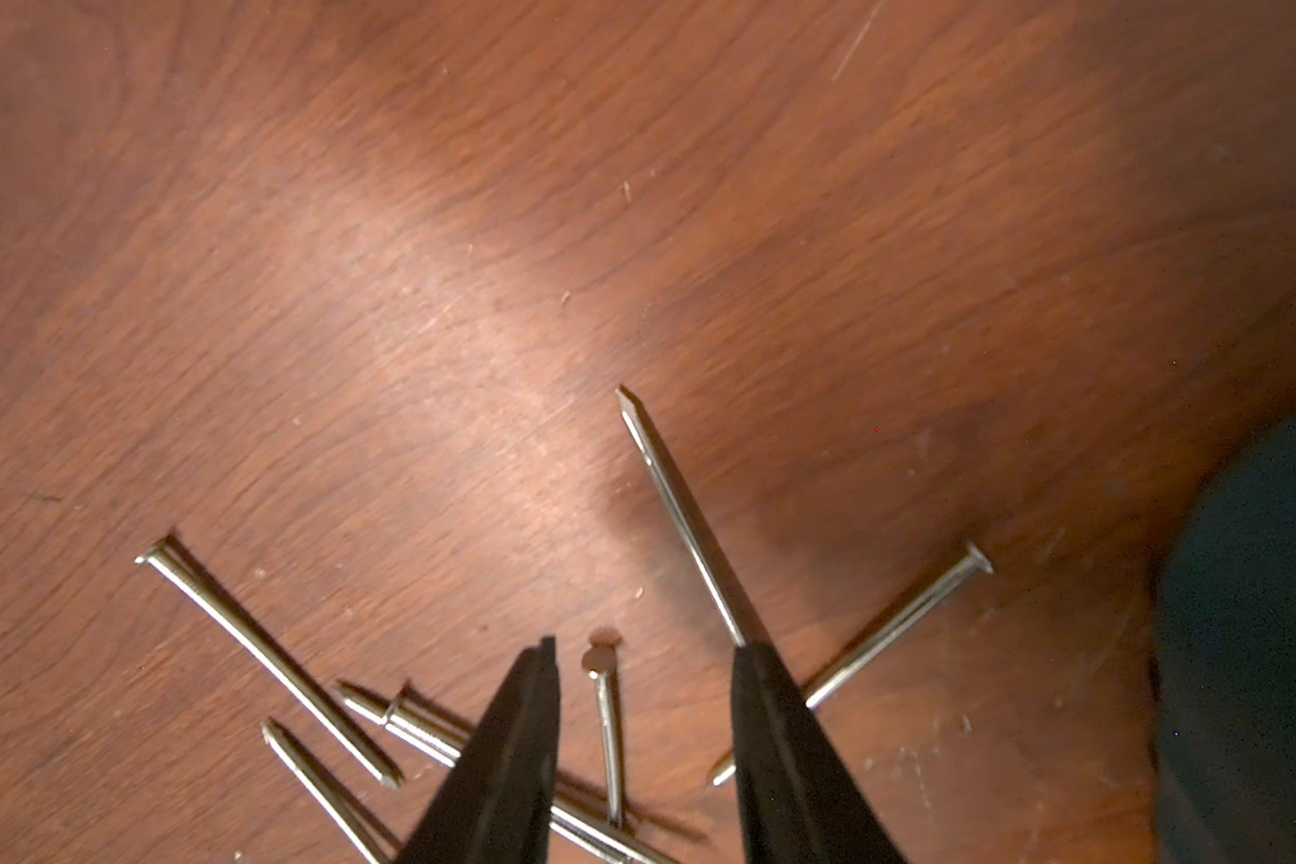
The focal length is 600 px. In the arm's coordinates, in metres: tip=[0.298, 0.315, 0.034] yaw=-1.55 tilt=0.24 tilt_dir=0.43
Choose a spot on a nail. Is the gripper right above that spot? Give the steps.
Nail: pixel (176, 565)
Where the gripper would land: (673, 594)
Error right in the picture ≈ -0.108 m
Error up in the picture ≈ -0.003 m
Picture right, in the arm's axes = (cos(yaw), sin(yaw)) = (cos(-1.55), sin(-1.55)) = (0.021, -1.000)
Picture up, in the arm's axes = (-sin(yaw), cos(yaw)) = (1.000, 0.021)
Move = error right × picture right + error up × picture up = -0.108 × (0.021, -1.000) + (-0.003) × (1.000, 0.021) = (-0.005, 0.108) m
New position = tip + move = (0.298, 0.315) + (-0.005, 0.108) = (0.293, 0.423) m
Distance to move = √((-0.005)² + 0.108²) = 0.108 m
Lined up (within 0.02 m)? 0.108 ≥ 0.02, so no
